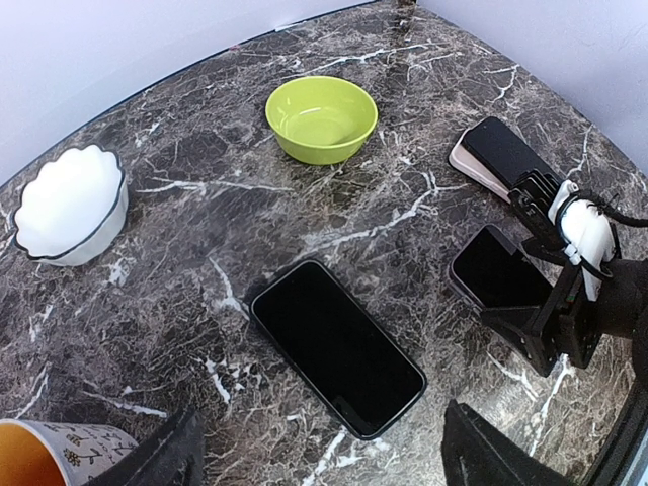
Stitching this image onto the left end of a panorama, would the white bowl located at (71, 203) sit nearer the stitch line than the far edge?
No.
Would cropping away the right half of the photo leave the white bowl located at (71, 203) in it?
Yes.
